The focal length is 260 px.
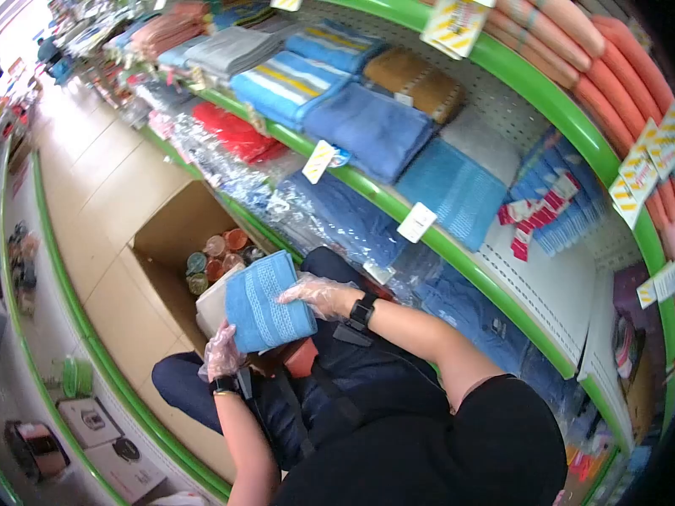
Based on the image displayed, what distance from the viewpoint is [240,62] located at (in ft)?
1.37

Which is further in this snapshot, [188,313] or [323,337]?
[188,313]

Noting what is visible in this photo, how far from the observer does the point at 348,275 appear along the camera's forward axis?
26.58 inches

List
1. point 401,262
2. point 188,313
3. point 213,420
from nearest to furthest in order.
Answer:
point 213,420
point 401,262
point 188,313

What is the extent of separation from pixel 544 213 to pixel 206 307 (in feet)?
2.86

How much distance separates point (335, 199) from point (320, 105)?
0.939 ft

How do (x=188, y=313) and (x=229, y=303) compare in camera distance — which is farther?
(x=188, y=313)

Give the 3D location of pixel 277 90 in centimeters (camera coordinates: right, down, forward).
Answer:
(-10.3, -29.6, 39.8)

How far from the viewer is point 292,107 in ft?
1.30

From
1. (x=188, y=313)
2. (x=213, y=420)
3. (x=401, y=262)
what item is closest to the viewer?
(x=213, y=420)

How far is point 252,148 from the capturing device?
705mm

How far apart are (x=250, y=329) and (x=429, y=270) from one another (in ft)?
1.53

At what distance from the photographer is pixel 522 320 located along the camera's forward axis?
41.0 cm

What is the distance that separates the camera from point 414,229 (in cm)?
44.5

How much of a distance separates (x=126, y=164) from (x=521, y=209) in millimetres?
1933

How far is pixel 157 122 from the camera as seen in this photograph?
1.00 m

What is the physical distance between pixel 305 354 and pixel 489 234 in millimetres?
484

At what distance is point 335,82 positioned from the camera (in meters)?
0.43

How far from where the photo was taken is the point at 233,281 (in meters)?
0.51

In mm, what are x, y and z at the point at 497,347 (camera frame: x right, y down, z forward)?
(446, 258, 588)

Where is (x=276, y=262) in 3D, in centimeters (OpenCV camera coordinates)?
(-11.1, 1.7, 47.1)

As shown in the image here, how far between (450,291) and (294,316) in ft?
1.39

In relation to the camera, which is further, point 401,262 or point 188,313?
point 188,313
